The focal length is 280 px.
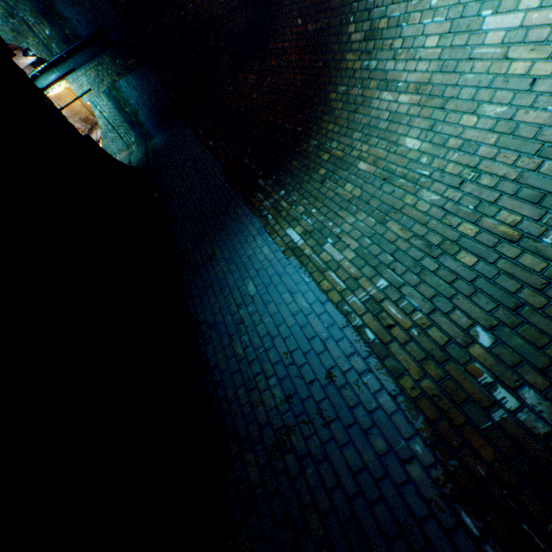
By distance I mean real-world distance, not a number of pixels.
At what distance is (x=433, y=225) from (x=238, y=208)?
280 cm

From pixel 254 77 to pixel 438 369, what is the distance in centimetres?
728

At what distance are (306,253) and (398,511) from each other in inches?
84.8

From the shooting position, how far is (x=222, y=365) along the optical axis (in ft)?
8.43

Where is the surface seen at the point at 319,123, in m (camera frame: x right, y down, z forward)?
(0.64, -2.24, 4.06)

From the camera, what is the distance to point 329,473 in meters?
1.71

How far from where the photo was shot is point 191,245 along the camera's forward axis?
4.21m

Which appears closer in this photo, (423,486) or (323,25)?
(423,486)

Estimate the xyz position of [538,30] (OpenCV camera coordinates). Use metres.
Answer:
(1.80, -1.69, 1.90)

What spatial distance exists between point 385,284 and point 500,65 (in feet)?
6.14

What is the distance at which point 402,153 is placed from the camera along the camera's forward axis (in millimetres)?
2791

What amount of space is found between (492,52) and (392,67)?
42.8 inches

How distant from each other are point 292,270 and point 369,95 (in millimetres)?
2329

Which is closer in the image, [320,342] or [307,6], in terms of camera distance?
[320,342]

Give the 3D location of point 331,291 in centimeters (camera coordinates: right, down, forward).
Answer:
(51, 14, 254)

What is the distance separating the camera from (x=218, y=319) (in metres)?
2.96

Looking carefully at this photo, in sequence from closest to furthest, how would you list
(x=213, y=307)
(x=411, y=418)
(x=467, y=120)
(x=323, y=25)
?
(x=411, y=418) → (x=467, y=120) → (x=213, y=307) → (x=323, y=25)

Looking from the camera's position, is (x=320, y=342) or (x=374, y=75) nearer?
(x=320, y=342)

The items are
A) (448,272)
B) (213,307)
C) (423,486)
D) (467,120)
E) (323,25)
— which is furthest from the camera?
(323,25)

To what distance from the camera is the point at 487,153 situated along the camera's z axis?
2150 millimetres

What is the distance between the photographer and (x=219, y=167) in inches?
223

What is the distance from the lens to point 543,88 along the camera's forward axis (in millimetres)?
1889

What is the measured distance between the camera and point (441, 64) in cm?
252
